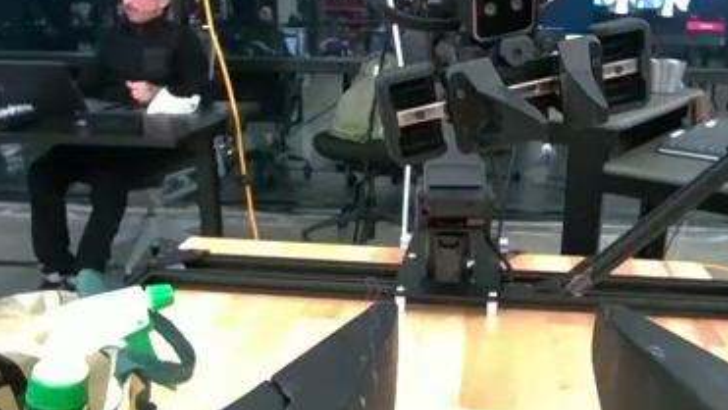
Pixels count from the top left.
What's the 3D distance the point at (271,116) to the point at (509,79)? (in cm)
Roughly 328.3 cm.
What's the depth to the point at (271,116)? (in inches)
Somewhere near 143.1 in.
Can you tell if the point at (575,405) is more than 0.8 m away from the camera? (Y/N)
N
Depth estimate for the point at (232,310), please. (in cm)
About 77.0 cm from the camera.
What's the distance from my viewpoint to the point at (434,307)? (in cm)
Looks like 76.2 cm.
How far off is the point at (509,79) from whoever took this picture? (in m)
Depth: 0.433 m.
